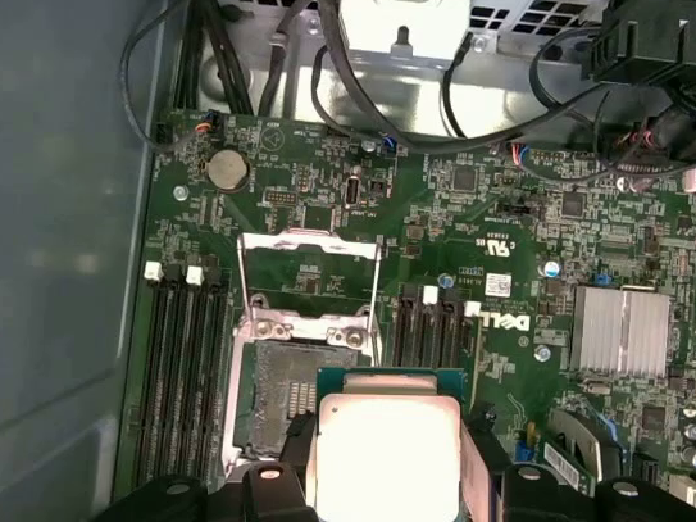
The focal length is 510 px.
Give your best guess for how wide the heatsink at (622, 326) is. Tell me briefly.

47 mm wide.

How far is the heatsink at (622, 326) located from the chip at (573, 200)? Tell me briefly.

Straight line: 68 mm.

